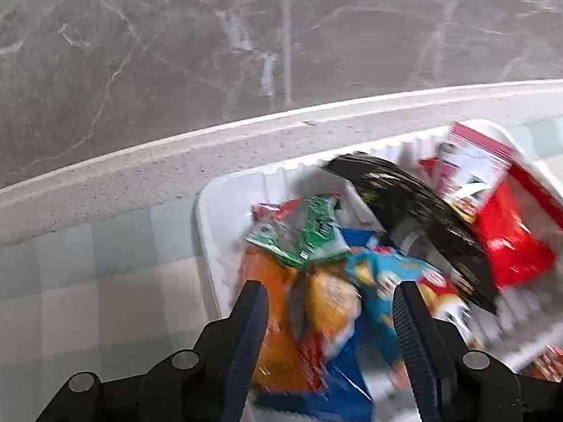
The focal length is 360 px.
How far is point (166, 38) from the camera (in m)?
0.185
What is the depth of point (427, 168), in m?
0.274
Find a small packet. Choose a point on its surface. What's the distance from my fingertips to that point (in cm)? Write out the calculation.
Where the fingertips would meet: pixel (329, 297), depth ≈ 13.1 cm
Small packet: pixel (299, 230), depth ≈ 23.3 cm
Ahead = object depth − fingertip depth = 23.3 − 13.1 = 10.2 cm
Right of the fingertips ≈ -1.9 cm
Down from the fingertips ≈ -1.7 cm
Total distance = √(ahead² + right² + down²) = √(10.2² + (-1.9)² + (-1.7)²) = 10.5 cm
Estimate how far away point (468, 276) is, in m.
0.195
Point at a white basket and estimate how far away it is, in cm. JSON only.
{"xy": [543, 317], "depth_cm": 21.8}
